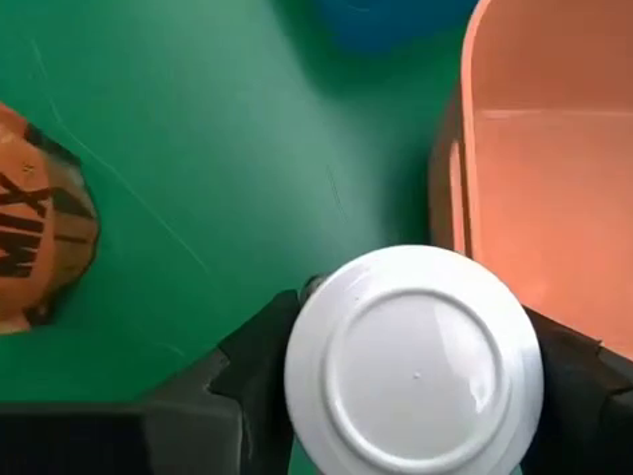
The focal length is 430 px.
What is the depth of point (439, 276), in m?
0.076
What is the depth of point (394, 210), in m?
0.199
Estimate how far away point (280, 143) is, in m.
0.198
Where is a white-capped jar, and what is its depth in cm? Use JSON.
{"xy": [415, 348], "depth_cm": 7.3}
